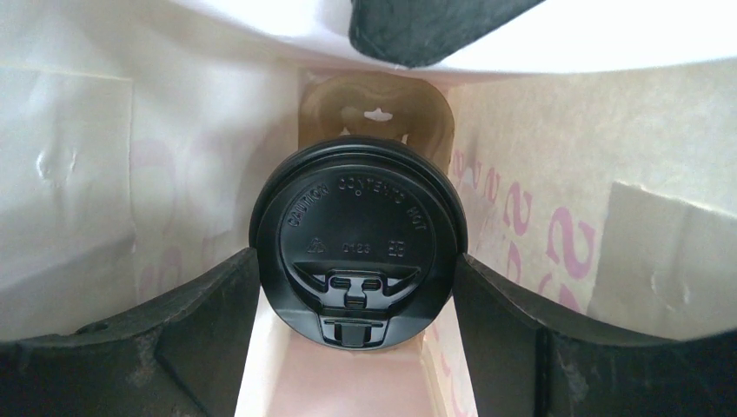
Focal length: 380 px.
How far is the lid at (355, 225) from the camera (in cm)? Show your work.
True size ≈ 8.4 cm
Edge pixels: (332, 140), (389, 346)
Size in pixels = sqrt((389 - 332)^2 + (346 - 140)^2) = 214 px
Distance from the camera = focal length * true size / size in pixels = 380 * 8.4 / 214 = 14.9 cm
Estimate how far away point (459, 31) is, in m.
0.051
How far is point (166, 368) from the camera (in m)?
0.075
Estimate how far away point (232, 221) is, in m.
0.171
